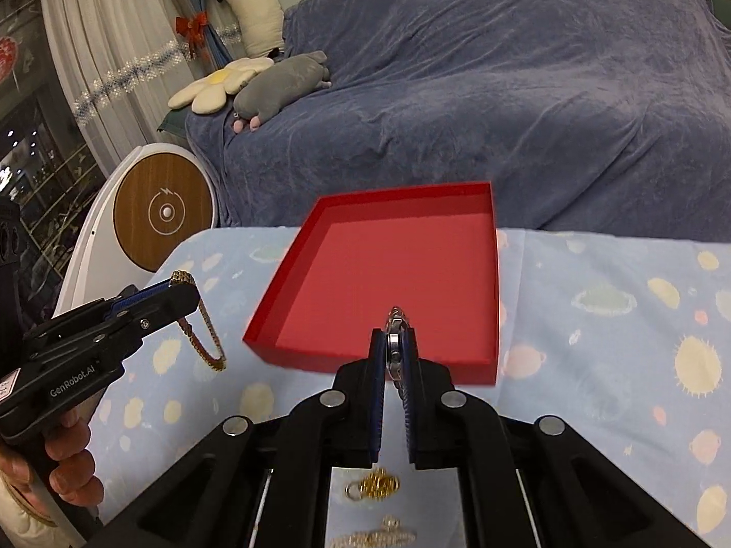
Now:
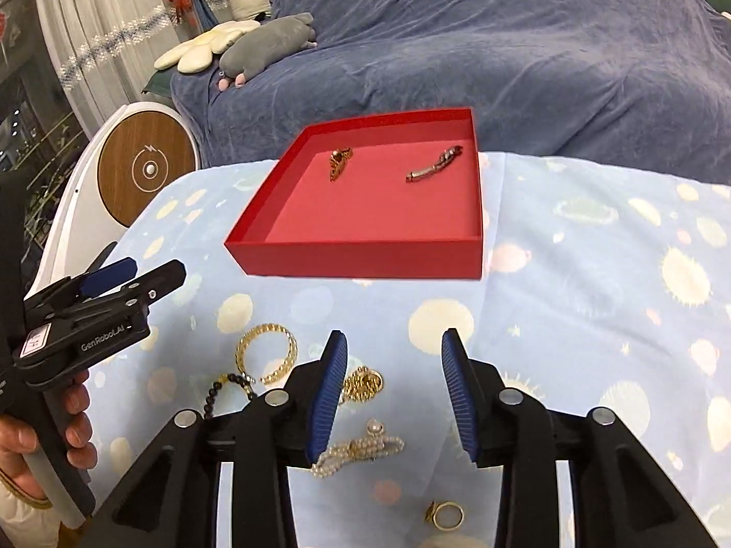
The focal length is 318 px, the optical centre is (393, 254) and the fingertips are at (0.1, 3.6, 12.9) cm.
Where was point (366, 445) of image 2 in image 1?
[381, 539]
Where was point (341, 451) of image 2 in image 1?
[359, 542]
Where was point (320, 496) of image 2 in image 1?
out of view
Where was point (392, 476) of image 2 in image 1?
out of view
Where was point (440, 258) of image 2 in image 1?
[455, 364]
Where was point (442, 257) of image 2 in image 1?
[457, 363]
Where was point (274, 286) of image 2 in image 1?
[293, 378]
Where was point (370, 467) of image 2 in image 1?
out of view
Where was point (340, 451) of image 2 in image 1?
[359, 542]
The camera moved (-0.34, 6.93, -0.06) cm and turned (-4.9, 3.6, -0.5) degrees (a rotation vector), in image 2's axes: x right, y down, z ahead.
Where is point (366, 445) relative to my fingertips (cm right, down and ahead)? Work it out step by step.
Match in image 1: (381, 539)
Lens distortion: too large to triangulate
Depth ≈ 18.0 cm
Right of the camera ≈ -1.7 cm
Down from the camera ≈ 12.5 cm
Offset = (right, down, depth) - fingertips = (-1.7, 12.5, 18.0) - (0.1, 3.6, 12.9) = (-1.8, 8.9, 5.1) cm
Between the fingers? no
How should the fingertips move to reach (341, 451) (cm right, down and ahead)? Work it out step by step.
Match in image 1: (359, 542)
Lens distortion: too large to triangulate
Depth ≈ 18.1 cm
Right of the camera ≈ -3.5 cm
Down from the camera ≈ 13.2 cm
Offset = (right, down, depth) - fingertips = (-3.5, 13.2, 18.1) - (0.1, 3.6, 12.9) = (-3.6, 9.6, 5.2) cm
Between the fingers? no
